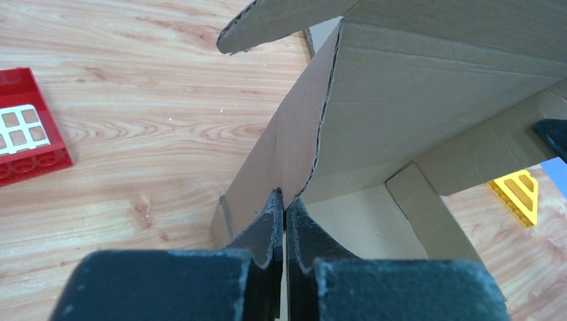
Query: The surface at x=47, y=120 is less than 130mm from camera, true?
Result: No.
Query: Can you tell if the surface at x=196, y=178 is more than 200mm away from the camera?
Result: Yes.
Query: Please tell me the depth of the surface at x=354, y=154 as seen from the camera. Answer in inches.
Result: 9.7
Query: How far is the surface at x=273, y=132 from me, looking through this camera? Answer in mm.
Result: 159
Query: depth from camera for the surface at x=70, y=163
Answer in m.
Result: 0.264
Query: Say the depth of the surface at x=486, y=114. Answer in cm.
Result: 26.3
